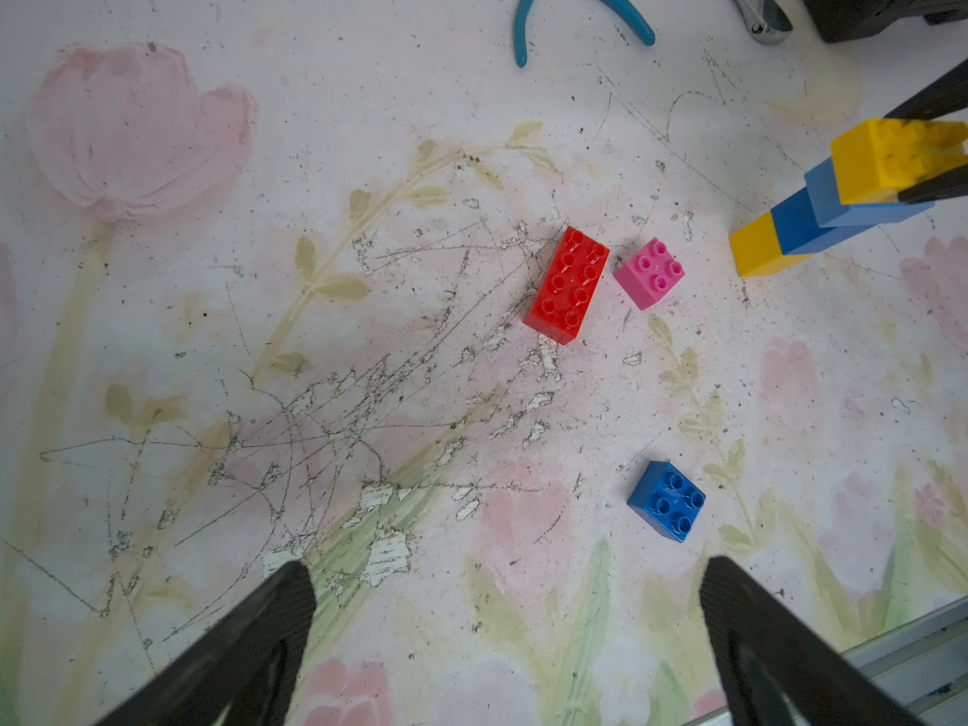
The dark blue square brick at x=666, y=500 never gets reached by a sideways scan starting at the image centre if the scan goes which way, right or left?
left
Would the dark blue square brick at x=666, y=500 be right of centre in a horizontally flipped copy of this image?
no
